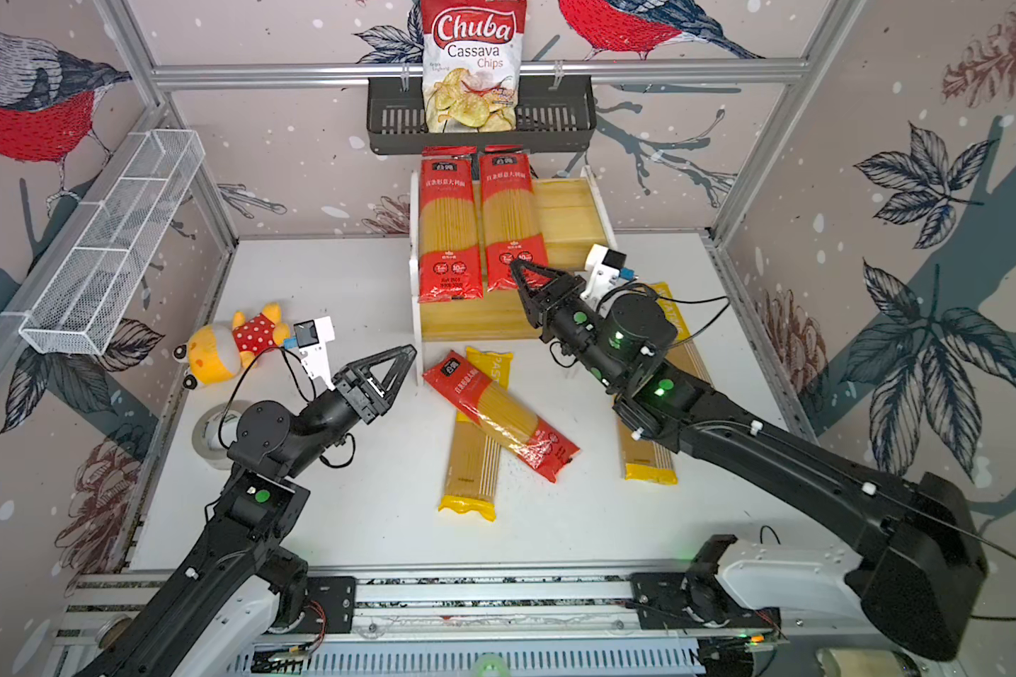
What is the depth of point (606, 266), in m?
0.668
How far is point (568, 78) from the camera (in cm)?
91.9
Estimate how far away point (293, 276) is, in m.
1.181
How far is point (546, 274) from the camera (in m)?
0.676
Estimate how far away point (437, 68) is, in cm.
88.1
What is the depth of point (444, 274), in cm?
69.0
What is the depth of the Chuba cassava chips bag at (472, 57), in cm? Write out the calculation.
Edges: (422, 57), (522, 57)
True span ≈ 17.0 cm
Apparent span = 522 - 422 = 100 px
Focal length ≈ 510 px
Depth = focal length * true span / apparent span = 510 * 17.0 / 100 = 86.7 cm
